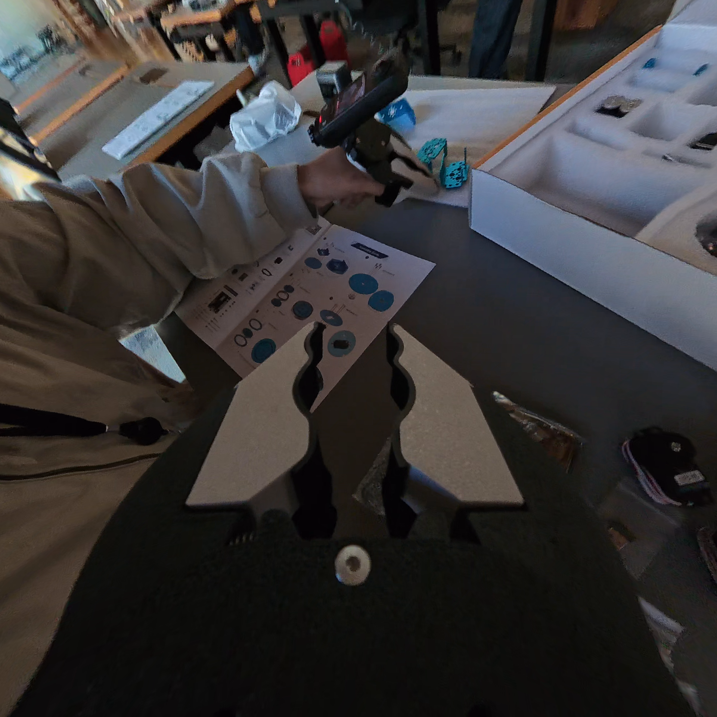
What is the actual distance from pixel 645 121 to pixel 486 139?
213 millimetres

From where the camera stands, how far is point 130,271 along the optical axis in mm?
423

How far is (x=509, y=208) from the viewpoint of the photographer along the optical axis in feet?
1.10

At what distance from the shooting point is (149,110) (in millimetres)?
1191

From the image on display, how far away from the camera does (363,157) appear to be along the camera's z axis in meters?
0.38

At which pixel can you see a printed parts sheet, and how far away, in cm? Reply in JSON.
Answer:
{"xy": [310, 287], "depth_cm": 46.2}

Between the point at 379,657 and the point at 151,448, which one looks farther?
the point at 151,448

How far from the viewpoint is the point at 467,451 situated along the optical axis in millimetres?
74

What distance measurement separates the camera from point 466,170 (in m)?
0.46

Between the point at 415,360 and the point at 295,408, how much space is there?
4.5 cm

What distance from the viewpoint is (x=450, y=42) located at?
223.2 cm

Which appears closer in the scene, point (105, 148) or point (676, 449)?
point (676, 449)

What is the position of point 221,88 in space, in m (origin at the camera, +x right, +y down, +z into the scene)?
(-0.476, -0.938, 1.044)

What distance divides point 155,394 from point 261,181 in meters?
0.32

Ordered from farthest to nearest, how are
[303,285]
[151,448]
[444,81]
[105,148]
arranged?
[105,148]
[444,81]
[303,285]
[151,448]

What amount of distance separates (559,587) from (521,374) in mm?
293

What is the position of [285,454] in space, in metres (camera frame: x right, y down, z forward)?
(-0.018, 0.023, 0.073)

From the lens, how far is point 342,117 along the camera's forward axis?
34.5 cm
